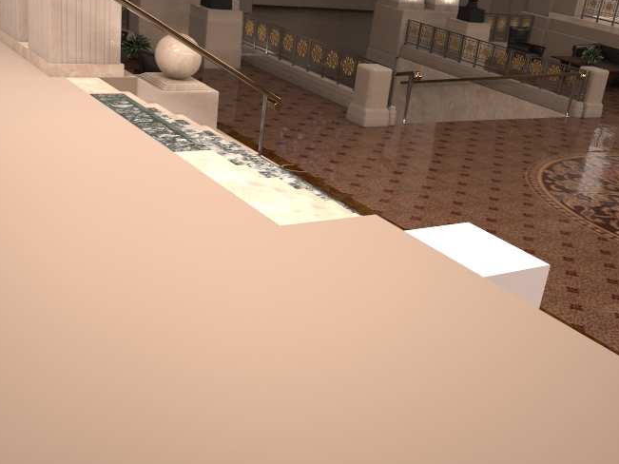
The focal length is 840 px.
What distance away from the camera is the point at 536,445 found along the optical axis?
3309 mm

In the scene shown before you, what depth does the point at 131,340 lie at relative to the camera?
147 inches

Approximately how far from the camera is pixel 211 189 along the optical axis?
227 inches

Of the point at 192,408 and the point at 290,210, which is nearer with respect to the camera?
the point at 192,408

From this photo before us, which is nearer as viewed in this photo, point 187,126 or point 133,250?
point 133,250

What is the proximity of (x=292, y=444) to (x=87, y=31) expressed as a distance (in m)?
6.23

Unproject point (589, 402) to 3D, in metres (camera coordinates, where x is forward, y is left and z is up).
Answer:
(3.67, -1.25, -0.76)

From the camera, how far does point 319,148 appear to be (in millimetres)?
10737

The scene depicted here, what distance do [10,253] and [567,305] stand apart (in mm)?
4615

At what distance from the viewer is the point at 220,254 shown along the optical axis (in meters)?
4.75

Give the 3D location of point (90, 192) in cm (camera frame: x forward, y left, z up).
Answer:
(543, 139, 25)

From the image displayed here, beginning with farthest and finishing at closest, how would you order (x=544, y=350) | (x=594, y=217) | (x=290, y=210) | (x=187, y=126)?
(x=594, y=217) → (x=187, y=126) → (x=290, y=210) → (x=544, y=350)

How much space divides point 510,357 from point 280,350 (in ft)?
3.68

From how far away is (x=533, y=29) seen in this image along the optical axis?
20948 millimetres

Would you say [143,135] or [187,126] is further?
[187,126]

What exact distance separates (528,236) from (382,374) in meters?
5.30

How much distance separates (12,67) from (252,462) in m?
6.58

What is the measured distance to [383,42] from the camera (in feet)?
61.6

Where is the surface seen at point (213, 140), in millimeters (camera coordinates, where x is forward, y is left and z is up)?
(7898, 888, 844)

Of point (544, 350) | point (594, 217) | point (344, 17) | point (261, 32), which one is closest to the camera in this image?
point (544, 350)

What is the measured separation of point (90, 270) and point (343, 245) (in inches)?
60.3

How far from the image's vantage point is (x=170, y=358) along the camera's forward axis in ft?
11.9

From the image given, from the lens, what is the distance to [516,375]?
3.84 metres
